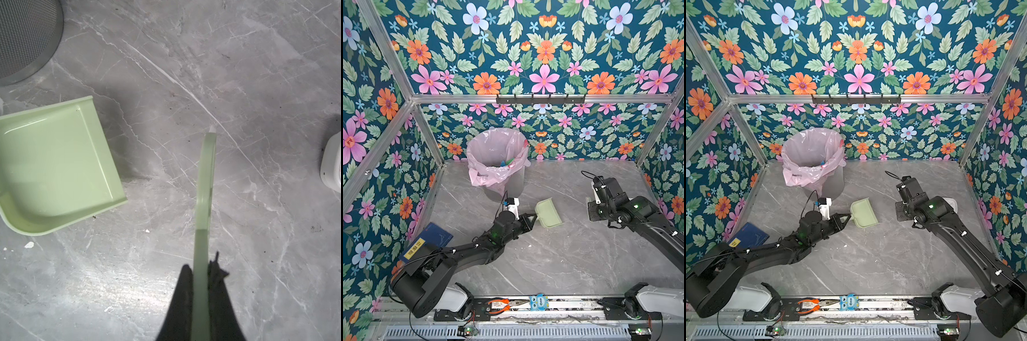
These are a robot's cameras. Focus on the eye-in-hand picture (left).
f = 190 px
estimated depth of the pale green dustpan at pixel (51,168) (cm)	24.7
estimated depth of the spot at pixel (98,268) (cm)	30.3
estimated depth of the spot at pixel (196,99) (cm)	31.8
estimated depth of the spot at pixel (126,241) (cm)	30.2
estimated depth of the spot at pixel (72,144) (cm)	24.6
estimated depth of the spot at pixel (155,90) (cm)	32.9
